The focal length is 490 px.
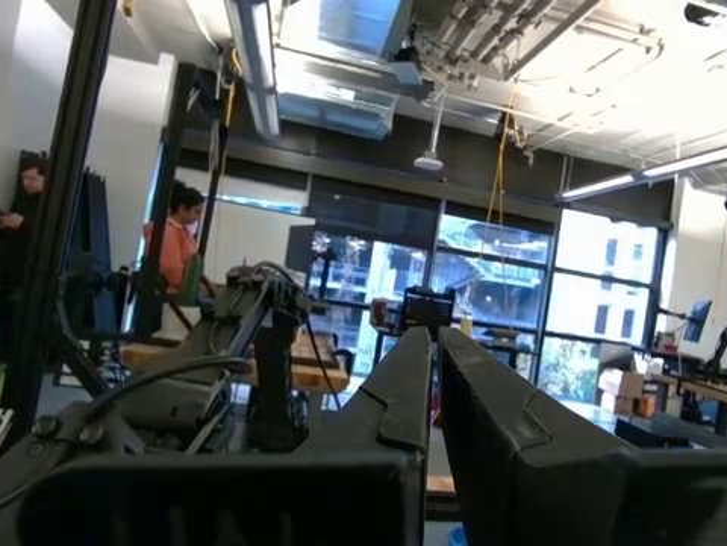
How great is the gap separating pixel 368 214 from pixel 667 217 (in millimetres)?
3062

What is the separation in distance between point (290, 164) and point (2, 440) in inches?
169.29

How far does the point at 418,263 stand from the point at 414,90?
66.54 inches

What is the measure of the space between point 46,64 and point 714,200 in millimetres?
5762

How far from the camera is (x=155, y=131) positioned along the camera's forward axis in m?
3.765

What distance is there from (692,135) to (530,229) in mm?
1600

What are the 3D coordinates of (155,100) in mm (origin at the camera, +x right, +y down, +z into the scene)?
(-1556, -1290, 3802)

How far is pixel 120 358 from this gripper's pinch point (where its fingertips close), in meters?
1.854

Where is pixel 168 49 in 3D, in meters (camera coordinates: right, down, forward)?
(-1.541, -1.776, 4.014)

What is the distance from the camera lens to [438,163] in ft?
15.496

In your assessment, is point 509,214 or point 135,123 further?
point 509,214

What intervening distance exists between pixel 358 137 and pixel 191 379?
4.696 metres

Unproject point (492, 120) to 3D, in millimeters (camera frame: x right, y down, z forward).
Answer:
(1212, -1421, 4541)

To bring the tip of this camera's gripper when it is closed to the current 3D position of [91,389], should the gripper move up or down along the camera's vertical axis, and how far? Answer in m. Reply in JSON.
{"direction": "down", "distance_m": 0.151}

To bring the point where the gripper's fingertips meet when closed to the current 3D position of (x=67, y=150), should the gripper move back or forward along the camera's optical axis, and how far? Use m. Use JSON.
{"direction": "forward", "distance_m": 0.588}

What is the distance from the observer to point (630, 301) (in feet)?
15.857

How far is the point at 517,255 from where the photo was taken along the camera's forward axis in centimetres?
487.1

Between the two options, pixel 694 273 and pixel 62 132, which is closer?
pixel 62 132

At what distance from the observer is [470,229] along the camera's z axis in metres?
4.870

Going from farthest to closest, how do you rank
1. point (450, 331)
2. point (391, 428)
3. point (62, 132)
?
point (62, 132)
point (450, 331)
point (391, 428)

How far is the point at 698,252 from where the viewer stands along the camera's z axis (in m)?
4.534

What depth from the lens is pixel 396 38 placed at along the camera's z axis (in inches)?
120.92

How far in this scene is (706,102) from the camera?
3.478 meters

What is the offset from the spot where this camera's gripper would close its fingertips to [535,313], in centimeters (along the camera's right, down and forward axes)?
(170.3, 38.3, 473.9)

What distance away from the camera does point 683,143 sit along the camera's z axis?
4115mm

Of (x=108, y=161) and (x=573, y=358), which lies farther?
(x=573, y=358)

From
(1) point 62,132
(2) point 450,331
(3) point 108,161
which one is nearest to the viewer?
(2) point 450,331
